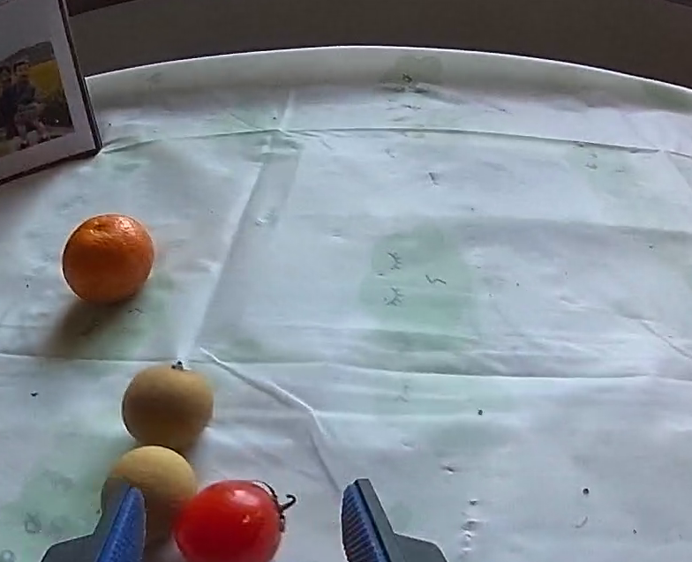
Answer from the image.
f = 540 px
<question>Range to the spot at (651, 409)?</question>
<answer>6.4 in</answer>
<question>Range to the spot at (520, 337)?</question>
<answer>7.6 in</answer>
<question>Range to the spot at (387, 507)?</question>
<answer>5.6 in</answer>
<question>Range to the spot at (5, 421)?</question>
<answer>6.6 in</answer>
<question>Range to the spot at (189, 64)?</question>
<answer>15.7 in</answer>
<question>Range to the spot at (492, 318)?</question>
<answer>7.8 in</answer>
